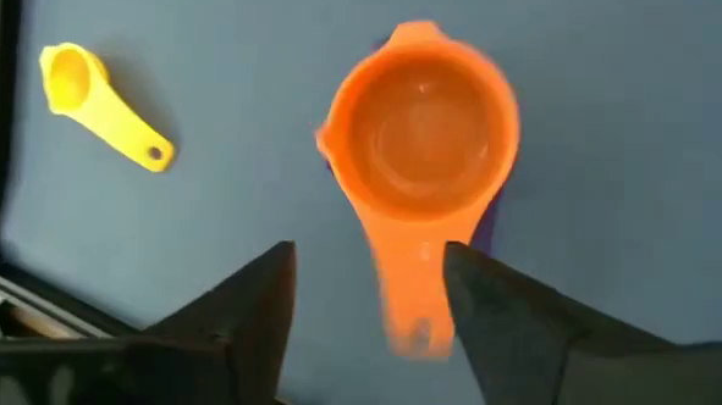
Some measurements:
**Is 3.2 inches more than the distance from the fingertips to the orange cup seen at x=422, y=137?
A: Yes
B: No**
B

